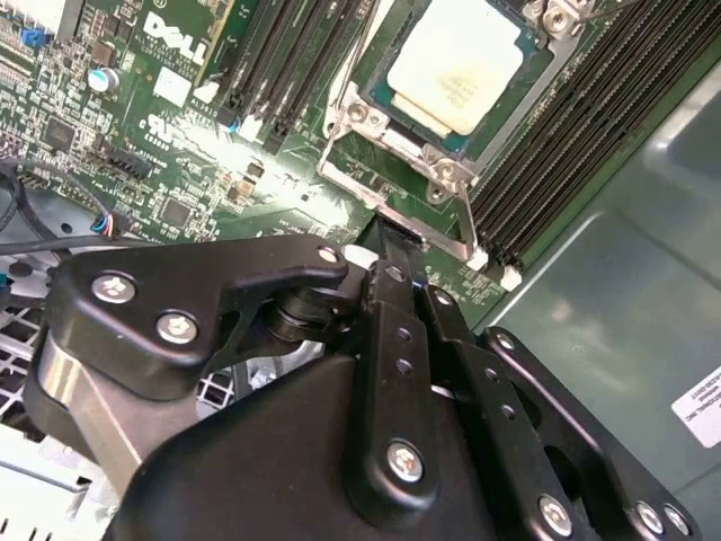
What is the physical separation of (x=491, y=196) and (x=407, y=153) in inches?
1.79

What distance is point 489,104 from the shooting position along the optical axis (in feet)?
0.60

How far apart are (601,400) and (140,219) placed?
0.21 meters

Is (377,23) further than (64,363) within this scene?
Yes

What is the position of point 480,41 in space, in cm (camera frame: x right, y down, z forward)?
(4.7, -8.8, 17.3)

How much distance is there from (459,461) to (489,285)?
165 millimetres

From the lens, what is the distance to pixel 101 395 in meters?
0.07

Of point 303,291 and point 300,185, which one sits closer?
point 303,291

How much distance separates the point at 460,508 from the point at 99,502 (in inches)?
7.33

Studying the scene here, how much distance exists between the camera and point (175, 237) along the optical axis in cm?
22.2

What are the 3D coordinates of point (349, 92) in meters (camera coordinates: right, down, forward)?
(-0.004, -0.073, 0.186)

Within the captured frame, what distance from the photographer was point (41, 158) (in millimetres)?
203

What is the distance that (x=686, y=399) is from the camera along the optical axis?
0.430ft

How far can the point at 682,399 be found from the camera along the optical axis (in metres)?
0.13

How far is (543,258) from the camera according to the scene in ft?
0.73

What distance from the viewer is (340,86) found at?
186 millimetres
